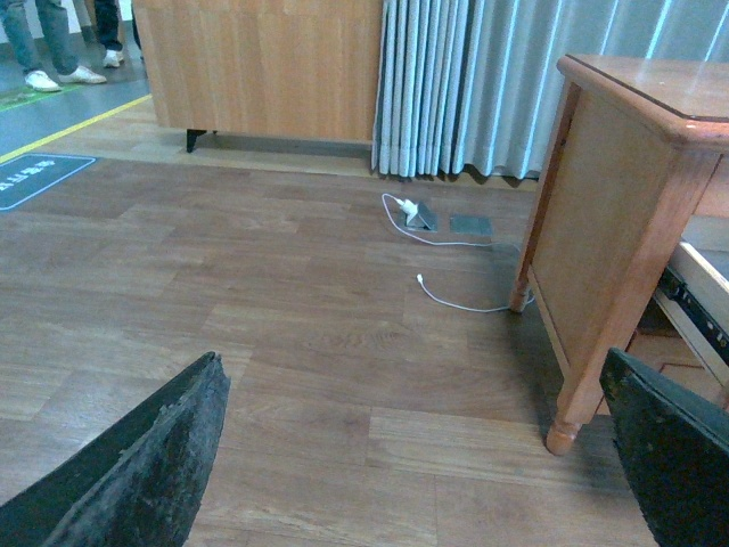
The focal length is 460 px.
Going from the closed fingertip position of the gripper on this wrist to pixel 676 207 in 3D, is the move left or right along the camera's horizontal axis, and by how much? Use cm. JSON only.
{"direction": "right", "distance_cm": 30.5}

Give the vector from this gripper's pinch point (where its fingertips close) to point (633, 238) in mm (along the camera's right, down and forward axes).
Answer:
(287, -66, 392)

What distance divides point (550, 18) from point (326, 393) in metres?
1.307

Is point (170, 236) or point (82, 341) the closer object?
point (82, 341)

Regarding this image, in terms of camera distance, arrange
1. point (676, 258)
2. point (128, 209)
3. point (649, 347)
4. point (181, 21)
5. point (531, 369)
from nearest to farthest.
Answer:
point (676, 258) → point (649, 347) → point (531, 369) → point (128, 209) → point (181, 21)

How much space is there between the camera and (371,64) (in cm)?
156.0

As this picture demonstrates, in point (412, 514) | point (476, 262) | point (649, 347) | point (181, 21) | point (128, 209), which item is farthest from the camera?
point (181, 21)

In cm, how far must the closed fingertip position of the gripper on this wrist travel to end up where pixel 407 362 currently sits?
80.3

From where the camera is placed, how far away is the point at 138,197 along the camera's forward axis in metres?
1.454

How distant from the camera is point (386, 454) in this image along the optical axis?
0.713 metres

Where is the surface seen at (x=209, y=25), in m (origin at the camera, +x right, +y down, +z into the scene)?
(-0.533, -0.874, 1.549)

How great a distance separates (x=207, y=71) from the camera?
5.376ft

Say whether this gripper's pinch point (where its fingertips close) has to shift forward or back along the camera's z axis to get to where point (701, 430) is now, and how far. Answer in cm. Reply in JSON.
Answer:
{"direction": "back", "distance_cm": 2.8}

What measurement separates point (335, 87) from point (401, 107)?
0.889 feet

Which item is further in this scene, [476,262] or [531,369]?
[476,262]

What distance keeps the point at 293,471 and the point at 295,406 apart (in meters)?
0.128

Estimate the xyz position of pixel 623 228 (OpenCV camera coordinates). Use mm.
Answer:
(302, -60, 524)

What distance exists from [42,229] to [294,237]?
2.315 feet

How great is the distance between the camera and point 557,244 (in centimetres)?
78.2

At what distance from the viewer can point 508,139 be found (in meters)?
1.635

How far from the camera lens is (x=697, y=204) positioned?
1.477 ft

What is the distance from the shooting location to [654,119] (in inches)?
17.15

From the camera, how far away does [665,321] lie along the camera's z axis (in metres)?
0.535

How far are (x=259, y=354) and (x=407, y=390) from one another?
29.6 centimetres

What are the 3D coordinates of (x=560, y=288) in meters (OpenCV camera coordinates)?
(0.324, 0.015, 0.745)

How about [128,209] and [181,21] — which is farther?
[181,21]

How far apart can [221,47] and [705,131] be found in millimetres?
1588
